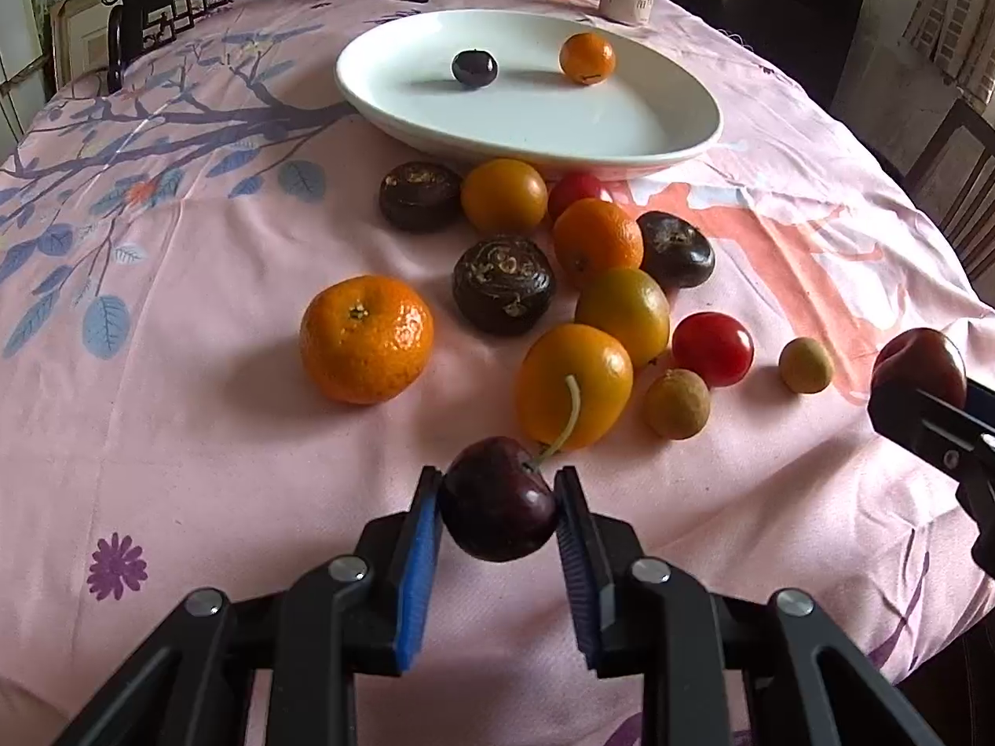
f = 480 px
- I want a half-size crop that includes the part of the white plate at [651, 115]. Which half do I discard, left or right?
- Left
- If the camera swivels sideways, in which direction, left or right, is the white plate at [651, 115] lost before it is ever centred?
- Left
